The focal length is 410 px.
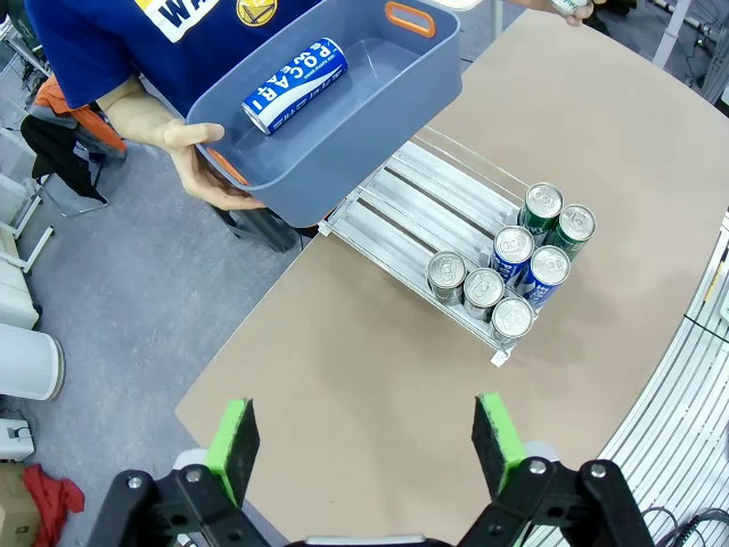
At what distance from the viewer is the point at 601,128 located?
2.130ft

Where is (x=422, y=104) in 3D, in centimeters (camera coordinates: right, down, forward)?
(5.9, -18.0, 40.2)

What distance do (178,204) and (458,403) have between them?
179.3 cm

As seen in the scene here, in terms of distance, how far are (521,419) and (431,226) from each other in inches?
13.38

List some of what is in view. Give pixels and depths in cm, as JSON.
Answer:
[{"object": "blue can", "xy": [293, 84], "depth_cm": 43.8}, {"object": "dispenser", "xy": [400, 210], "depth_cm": 68.6}]

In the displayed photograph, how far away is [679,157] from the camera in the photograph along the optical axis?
601mm

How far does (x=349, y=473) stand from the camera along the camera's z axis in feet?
1.95

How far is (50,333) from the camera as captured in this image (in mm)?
1887

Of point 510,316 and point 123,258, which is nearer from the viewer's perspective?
point 510,316

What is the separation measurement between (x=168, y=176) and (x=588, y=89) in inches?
78.41

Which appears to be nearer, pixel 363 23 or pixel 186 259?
pixel 363 23

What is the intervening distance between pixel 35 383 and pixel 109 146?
4.425 feet

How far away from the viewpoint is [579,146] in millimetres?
650

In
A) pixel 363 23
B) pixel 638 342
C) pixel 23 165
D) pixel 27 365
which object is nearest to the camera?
pixel 363 23

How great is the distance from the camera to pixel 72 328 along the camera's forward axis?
1854 mm

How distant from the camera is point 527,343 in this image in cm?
59.0

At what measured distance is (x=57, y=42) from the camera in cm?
36.6

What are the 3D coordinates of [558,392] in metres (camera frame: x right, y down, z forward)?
(0.292, 0.175, 0.560)
